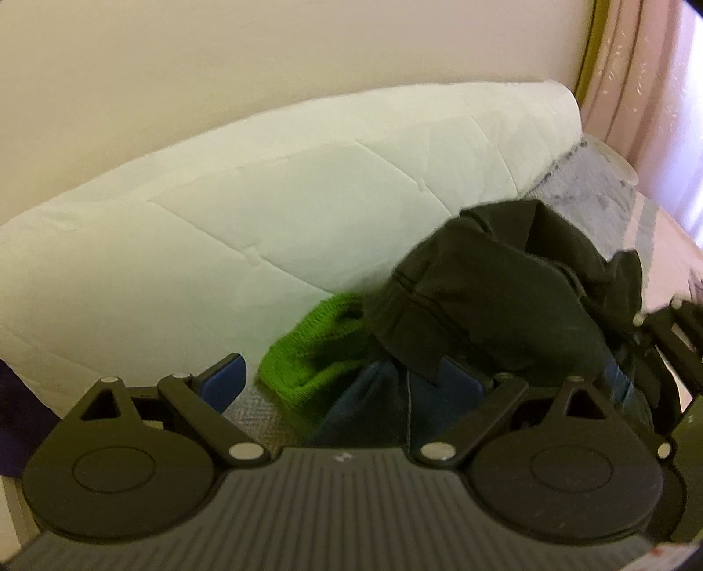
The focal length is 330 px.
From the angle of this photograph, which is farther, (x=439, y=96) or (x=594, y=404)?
(x=439, y=96)

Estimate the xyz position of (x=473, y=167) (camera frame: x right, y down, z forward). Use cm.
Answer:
(16.8, -14.7, 39.9)

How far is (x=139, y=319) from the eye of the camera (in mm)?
220

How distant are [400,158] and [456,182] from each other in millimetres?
99

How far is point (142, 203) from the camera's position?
0.679ft

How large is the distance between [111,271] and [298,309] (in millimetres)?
173

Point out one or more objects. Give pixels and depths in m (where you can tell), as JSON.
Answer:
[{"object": "white quilt", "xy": [263, 211], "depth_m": 0.257}, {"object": "black pants", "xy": [492, 307]}, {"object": "green knit", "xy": [316, 355], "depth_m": 0.301}]

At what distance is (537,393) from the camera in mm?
82

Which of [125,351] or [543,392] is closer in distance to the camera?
[543,392]

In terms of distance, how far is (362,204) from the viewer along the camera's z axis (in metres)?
0.307

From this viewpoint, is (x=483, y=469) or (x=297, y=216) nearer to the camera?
(x=483, y=469)

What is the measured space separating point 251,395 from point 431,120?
369 millimetres

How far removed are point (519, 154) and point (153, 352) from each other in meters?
0.576

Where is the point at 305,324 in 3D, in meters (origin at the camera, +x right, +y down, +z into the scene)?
(-0.041, 0.046, 0.313)

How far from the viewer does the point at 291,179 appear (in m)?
0.264

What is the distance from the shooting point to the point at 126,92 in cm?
21.0

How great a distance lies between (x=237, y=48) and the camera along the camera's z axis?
0.252 meters

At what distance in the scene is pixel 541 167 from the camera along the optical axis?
53.1cm
